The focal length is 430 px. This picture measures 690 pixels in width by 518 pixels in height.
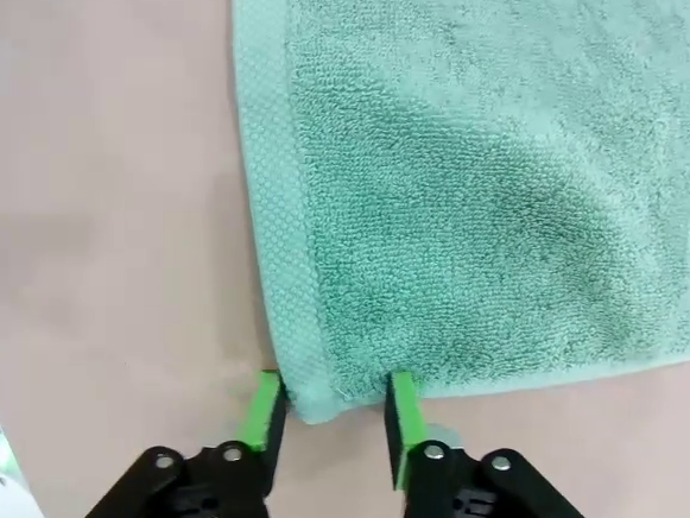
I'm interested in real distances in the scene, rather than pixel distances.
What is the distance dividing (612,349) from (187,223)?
0.177 metres

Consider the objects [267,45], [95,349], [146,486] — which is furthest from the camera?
[95,349]

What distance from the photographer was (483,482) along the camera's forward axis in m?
0.091

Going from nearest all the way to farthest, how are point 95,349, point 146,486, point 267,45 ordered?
point 146,486 < point 267,45 < point 95,349

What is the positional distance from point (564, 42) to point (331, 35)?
0.272ft

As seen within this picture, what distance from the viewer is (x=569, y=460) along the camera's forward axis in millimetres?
176

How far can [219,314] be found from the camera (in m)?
0.143

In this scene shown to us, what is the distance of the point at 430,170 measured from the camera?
134mm

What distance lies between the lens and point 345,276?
0.141 meters

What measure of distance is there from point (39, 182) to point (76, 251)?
0.029m

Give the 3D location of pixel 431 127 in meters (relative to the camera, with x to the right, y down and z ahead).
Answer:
(0.028, -0.042, 0.131)

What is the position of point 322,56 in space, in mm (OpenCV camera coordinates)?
(-7, -63, 124)

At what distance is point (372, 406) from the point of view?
15.6 centimetres

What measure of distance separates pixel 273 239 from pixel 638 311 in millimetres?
155

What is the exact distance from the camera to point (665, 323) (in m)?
0.160

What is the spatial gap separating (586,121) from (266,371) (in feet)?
0.482

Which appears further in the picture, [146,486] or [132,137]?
[132,137]

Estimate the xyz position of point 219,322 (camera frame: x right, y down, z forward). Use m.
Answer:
(-0.043, 0.022, 0.143)

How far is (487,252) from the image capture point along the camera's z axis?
0.470 feet

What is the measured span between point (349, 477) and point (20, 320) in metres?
0.152

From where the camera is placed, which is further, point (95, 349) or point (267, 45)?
point (95, 349)

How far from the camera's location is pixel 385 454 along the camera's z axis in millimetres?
163
